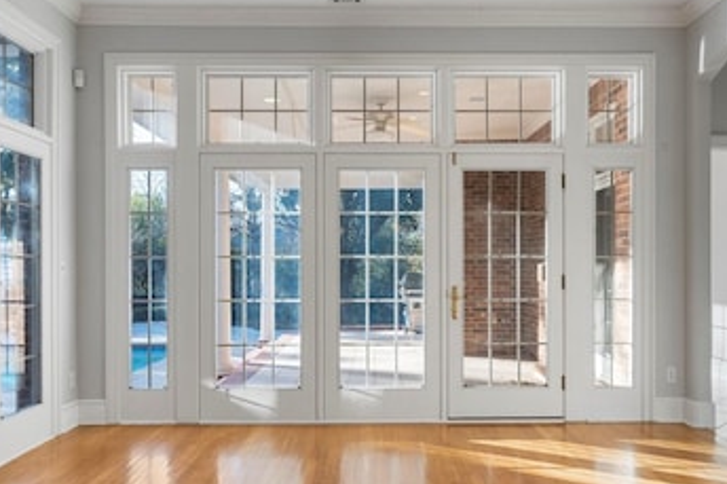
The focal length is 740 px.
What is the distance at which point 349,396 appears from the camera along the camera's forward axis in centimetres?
547

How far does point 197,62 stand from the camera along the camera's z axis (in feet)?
18.3

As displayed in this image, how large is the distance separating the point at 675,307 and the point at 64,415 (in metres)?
4.51

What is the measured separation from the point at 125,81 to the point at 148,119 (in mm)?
332

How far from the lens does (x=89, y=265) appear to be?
552 cm

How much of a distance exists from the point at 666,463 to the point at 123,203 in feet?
13.5

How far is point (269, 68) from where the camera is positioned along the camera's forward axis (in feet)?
18.4

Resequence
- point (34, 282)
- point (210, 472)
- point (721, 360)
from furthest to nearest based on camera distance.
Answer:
1. point (721, 360)
2. point (34, 282)
3. point (210, 472)

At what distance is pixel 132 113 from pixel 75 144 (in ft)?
1.57

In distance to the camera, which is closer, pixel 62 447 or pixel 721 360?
pixel 62 447

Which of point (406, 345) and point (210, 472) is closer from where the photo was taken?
point (210, 472)

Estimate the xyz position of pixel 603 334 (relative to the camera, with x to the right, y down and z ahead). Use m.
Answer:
(1.82, 0.71, 5.54)

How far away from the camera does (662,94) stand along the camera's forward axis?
218 inches

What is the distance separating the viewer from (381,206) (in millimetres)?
5550

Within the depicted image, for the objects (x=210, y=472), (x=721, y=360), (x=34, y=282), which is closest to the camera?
(x=210, y=472)

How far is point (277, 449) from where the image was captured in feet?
15.3

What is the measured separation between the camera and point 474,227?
554cm

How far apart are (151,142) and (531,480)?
3636mm

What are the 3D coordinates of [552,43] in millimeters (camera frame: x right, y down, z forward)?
(1414, -1472, 5576)

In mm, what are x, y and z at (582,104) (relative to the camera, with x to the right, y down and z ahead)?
(1641, -1020, 5567)

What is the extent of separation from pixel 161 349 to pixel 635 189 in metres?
3.73

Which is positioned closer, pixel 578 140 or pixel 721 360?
pixel 578 140

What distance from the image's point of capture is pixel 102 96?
559cm
